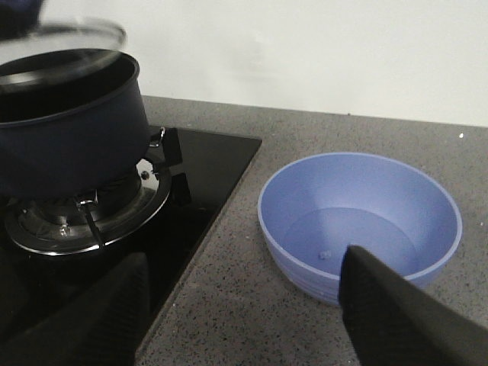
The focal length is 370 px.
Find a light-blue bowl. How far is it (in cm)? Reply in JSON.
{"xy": [328, 202], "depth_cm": 37.1}
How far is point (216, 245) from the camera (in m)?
0.366
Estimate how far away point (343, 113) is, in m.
0.575
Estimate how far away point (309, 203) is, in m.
0.364
